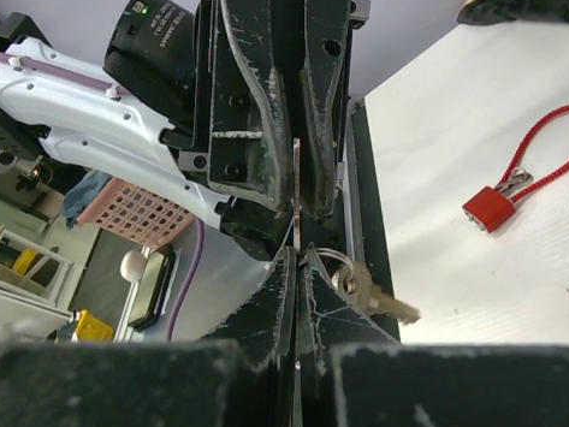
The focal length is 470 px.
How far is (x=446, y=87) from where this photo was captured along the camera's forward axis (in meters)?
0.56

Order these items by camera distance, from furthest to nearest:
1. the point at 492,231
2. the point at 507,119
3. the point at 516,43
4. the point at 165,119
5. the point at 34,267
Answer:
the point at 34,267 → the point at 516,43 → the point at 507,119 → the point at 492,231 → the point at 165,119

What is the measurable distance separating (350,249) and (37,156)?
339mm

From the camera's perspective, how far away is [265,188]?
0.17 metres

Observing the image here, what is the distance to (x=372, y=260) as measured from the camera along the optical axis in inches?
19.96

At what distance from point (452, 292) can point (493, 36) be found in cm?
32.7

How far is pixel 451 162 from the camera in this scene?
1.606 ft

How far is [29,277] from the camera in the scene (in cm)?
431.4

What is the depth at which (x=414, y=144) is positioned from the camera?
552 millimetres

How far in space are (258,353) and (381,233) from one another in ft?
1.50

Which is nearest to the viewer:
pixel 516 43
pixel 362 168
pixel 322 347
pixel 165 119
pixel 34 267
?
pixel 322 347

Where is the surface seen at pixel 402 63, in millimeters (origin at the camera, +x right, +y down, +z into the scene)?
(181, -231, 709)

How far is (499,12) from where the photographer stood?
0.53m

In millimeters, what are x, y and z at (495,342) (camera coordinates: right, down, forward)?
(162, 99, 356)

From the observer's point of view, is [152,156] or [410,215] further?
[410,215]

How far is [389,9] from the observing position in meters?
0.65

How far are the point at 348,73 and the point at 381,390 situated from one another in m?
0.20

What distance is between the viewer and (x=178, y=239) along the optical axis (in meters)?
0.92

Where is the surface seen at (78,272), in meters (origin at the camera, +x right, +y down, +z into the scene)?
(-1.849, 0.529, 4.301)

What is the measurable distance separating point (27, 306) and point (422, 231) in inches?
135.15

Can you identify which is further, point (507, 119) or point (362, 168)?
point (362, 168)

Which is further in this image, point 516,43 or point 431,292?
point 516,43
